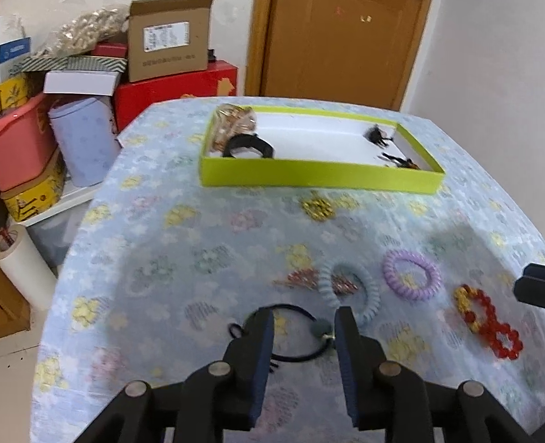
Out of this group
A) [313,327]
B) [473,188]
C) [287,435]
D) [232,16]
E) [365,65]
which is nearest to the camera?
[287,435]

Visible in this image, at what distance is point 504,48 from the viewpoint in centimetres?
74.9

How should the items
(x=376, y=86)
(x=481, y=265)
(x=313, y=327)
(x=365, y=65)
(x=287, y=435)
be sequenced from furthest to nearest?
(x=376, y=86), (x=365, y=65), (x=481, y=265), (x=313, y=327), (x=287, y=435)

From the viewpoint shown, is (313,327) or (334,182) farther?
(334,182)

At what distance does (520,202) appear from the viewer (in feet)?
2.94

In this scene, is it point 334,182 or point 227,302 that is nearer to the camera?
point 227,302

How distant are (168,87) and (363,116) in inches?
24.34

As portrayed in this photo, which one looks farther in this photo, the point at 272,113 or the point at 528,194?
the point at 528,194

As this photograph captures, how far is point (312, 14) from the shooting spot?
860mm

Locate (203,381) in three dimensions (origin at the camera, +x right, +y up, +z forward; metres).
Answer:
(-0.021, -0.045, 0.069)

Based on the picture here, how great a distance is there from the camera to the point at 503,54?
2.525ft

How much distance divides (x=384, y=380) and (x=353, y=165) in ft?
0.78

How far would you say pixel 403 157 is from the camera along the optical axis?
37.1 cm

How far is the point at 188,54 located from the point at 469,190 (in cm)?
80.4

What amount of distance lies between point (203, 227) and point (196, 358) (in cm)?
11.4

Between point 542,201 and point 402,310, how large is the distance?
1.23 meters

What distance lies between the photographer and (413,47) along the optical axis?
44.61 inches

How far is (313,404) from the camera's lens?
0.13m

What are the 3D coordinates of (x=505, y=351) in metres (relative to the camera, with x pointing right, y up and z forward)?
(0.179, -0.099, 0.143)

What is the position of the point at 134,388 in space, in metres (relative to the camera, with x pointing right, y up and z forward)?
(-0.042, -0.047, 0.064)

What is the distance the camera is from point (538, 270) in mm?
141

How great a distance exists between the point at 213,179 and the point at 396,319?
20.8 centimetres

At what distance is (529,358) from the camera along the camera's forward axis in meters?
0.14
